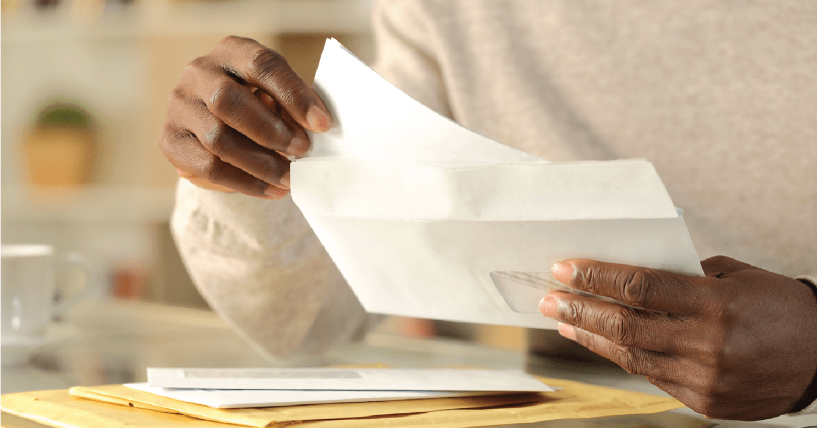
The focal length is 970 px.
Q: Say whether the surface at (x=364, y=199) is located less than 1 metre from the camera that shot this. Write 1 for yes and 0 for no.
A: 1
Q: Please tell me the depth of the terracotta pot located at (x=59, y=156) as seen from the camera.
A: That's 175.8 centimetres.
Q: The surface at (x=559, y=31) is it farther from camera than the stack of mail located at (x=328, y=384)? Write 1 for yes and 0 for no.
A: 1
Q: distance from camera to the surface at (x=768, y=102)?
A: The camera is 78.3 centimetres from the surface at (x=768, y=102).
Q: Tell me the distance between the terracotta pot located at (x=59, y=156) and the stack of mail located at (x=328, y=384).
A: The distance is about 137.4 centimetres.
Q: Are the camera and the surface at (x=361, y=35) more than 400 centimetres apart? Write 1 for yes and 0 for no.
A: 0
